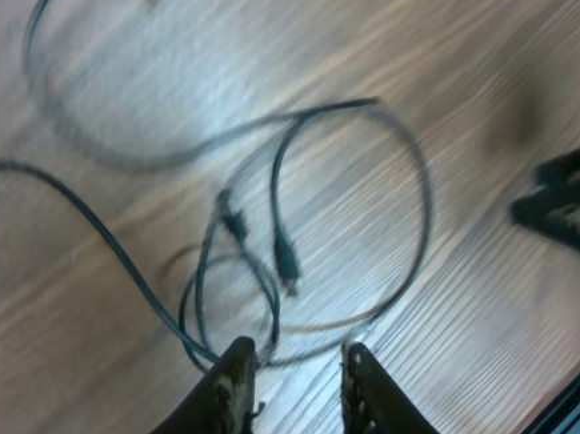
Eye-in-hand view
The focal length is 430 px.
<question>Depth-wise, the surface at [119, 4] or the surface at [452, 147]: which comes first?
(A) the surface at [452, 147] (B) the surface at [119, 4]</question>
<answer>B</answer>
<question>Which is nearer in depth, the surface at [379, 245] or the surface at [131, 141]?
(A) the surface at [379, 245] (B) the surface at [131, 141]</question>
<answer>B</answer>
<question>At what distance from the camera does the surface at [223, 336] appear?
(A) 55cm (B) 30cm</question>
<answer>B</answer>
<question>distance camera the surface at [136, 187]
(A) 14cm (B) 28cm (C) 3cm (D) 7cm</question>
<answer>B</answer>
